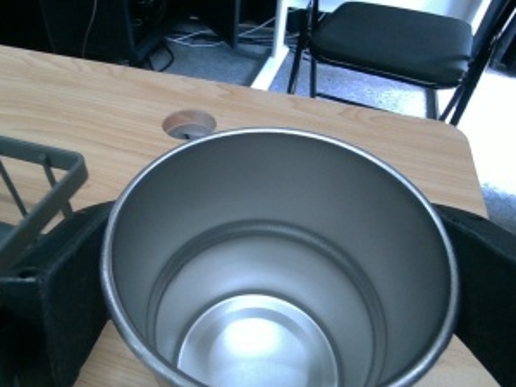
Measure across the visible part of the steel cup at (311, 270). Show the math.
True size ≈ 7.2 cm
Opposite edges: (100, 270), (456, 270)
Size in pixels = 456 - 100 = 356 px
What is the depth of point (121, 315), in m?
0.067
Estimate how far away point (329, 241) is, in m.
0.114
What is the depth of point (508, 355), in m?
0.067
